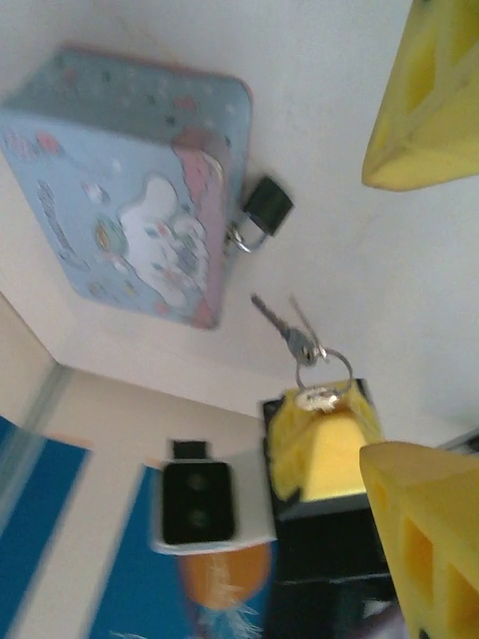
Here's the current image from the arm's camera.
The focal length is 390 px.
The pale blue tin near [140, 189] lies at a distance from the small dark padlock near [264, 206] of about 94mm.
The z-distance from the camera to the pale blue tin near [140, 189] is 215mm.
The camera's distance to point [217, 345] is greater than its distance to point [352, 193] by 254mm.
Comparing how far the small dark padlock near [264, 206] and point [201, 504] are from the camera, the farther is the small dark padlock near [264, 206].
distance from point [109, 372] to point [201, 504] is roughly 581mm
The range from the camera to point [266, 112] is 239mm.
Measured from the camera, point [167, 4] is 203mm away.
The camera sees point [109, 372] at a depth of 739mm.
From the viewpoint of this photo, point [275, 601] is 244mm away.
